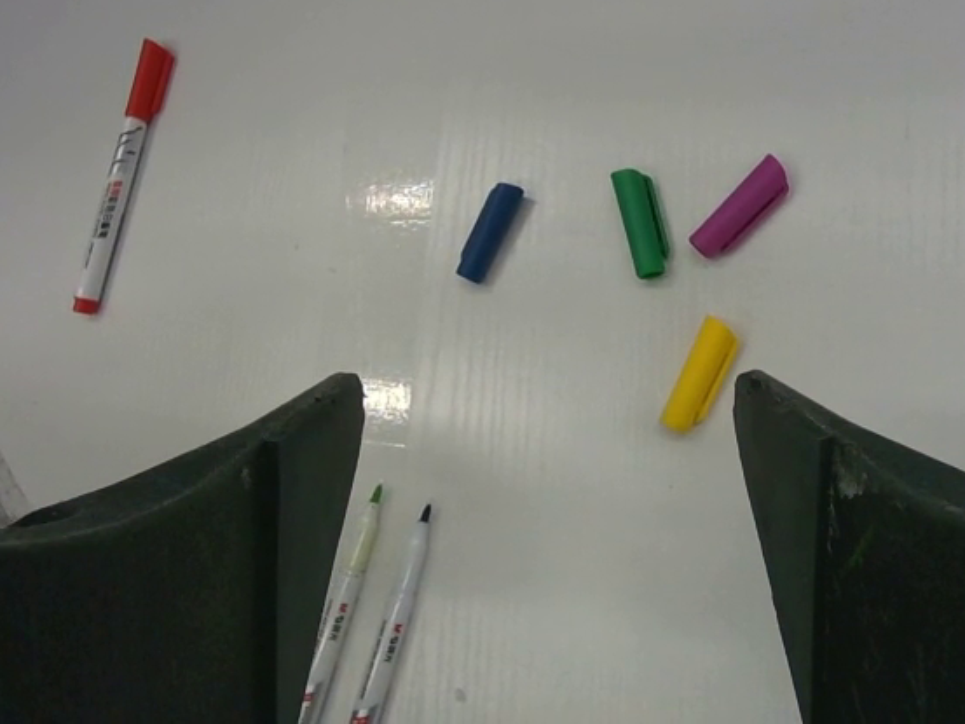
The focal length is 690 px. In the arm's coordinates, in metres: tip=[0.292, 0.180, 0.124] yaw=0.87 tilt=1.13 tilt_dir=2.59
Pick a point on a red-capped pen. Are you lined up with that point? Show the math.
Red-capped pen: pixel (154, 61)
Where the gripper would land if lowered straight down: (644, 416)
Offset right in the picture ≈ -0.238 m
Offset up in the picture ≈ 0.183 m
Picture right, in the arm's axes = (cos(yaw), sin(yaw)) = (cos(0.87), sin(0.87)) = (0.645, 0.764)
Picture up, in the arm's axes = (-sin(yaw), cos(yaw)) = (-0.764, 0.645)
Move = offset right * picture right + offset up * picture up = -0.238 * (0.645, 0.764) + 0.183 * (-0.764, 0.645) = (-0.293, -0.064) m
Goal = tip + move = (0.292, 0.180) + (-0.293, -0.064) = (-0.001, 0.116) m
Length of the move = sqrt((-0.293)^2 + (-0.064)^2) = 0.300 m
Lined up (within 0.02 m)? 0.300 >= 0.02, so no
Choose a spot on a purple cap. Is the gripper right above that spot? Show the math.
Purple cap: pixel (763, 187)
Where the gripper would land if lowered straight down: (644, 416)
Offset right in the picture ≈ 0.048 m
Offset up in the picture ≈ 0.078 m
Picture right, in the arm's axes = (cos(yaw), sin(yaw)) = (cos(0.87), sin(0.87)) = (0.645, 0.764)
Picture up, in the arm's axes = (-sin(yaw), cos(yaw)) = (-0.764, 0.645)
Move = offset right * picture right + offset up * picture up = 0.048 * (0.645, 0.764) + 0.078 * (-0.764, 0.645) = (-0.029, 0.087) m
Goal = tip + move = (0.292, 0.180) + (-0.029, 0.087) = (0.263, 0.267) m
Length of the move = sqrt((-0.029)^2 + 0.087^2) = 0.092 m
Lined up (within 0.02 m)? 0.092 >= 0.02, so no
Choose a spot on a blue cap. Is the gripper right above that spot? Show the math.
Blue cap: pixel (503, 201)
Where the gripper would land if lowered straight down: (644, 416)
Offset right in the picture ≈ -0.050 m
Offset up in the picture ≈ 0.086 m
Picture right, in the arm's axes = (cos(yaw), sin(yaw)) = (cos(0.87), sin(0.87)) = (0.645, 0.764)
Picture up, in the arm's axes = (-sin(yaw), cos(yaw)) = (-0.764, 0.645)
Move = offset right * picture right + offset up * picture up = -0.050 * (0.645, 0.764) + 0.086 * (-0.764, 0.645) = (-0.098, 0.017) m
Goal = tip + move = (0.292, 0.180) + (-0.098, 0.017) = (0.194, 0.197) m
Length of the move = sqrt((-0.098)^2 + 0.017^2) = 0.099 m
Lined up (within 0.02 m)? 0.099 >= 0.02, so no
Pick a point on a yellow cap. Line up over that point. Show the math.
Yellow cap: pixel (718, 344)
Where the gripper would land if lowered straight down: (644, 416)
Offset right in the picture ≈ 0.028 m
Offset up in the picture ≈ 0.024 m
Picture right, in the arm's axes = (cos(yaw), sin(yaw)) = (cos(0.87), sin(0.87)) = (0.645, 0.764)
Picture up, in the arm's axes = (-sin(yaw), cos(yaw)) = (-0.764, 0.645)
Move = offset right * picture right + offset up * picture up = 0.028 * (0.645, 0.764) + 0.024 * (-0.764, 0.645) = (0.000, 0.037) m
Goal = tip + move = (0.292, 0.180) + (0.000, 0.037) = (0.292, 0.217) m
Length of the move = sqrt(0.000^2 + 0.037^2) = 0.037 m
Lined up before moving (within 0.02 m)? 0.037 >= 0.02, so no
